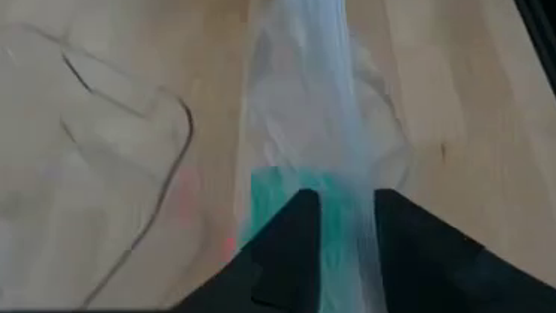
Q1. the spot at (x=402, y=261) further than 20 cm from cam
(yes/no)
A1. no

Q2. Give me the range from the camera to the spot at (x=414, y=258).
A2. 8 cm

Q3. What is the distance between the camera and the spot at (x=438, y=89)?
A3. 38 cm

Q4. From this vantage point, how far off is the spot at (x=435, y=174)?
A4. 34 cm

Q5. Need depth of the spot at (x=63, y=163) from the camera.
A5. 37 cm

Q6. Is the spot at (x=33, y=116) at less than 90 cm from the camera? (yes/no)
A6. yes

